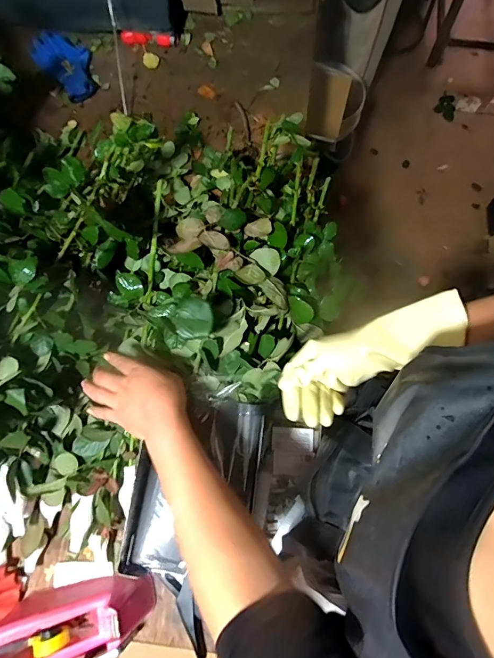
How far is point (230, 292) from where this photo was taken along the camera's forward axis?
0.56 meters

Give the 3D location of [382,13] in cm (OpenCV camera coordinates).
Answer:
(48.5, -113.0, 128.3)

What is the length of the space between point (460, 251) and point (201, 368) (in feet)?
4.85

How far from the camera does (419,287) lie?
4.990 ft

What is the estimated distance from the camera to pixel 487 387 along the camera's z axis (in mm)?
260

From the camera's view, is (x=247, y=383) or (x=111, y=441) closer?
(x=247, y=383)

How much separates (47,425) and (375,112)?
1.81 metres

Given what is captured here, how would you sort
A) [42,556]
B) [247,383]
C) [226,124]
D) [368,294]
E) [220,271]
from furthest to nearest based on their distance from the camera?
[368,294] → [226,124] → [42,556] → [220,271] → [247,383]

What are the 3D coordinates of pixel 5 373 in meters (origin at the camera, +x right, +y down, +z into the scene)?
(-0.334, 0.060, 0.533)

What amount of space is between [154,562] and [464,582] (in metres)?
0.39

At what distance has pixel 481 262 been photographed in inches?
57.89

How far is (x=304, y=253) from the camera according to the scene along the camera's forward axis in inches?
24.26

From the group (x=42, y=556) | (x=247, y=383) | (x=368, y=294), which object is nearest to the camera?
(x=247, y=383)

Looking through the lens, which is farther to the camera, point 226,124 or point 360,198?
point 360,198

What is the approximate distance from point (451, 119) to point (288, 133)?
163.1cm

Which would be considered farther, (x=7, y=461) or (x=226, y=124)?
(x=226, y=124)

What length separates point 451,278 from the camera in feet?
4.86

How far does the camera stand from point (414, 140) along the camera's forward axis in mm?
1708

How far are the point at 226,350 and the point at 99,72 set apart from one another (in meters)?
0.80

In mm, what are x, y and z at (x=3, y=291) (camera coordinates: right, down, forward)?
(-369, -59, 579)

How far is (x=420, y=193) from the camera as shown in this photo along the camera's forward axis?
1.66 metres

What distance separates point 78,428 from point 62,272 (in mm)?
253

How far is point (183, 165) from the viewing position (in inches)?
30.53
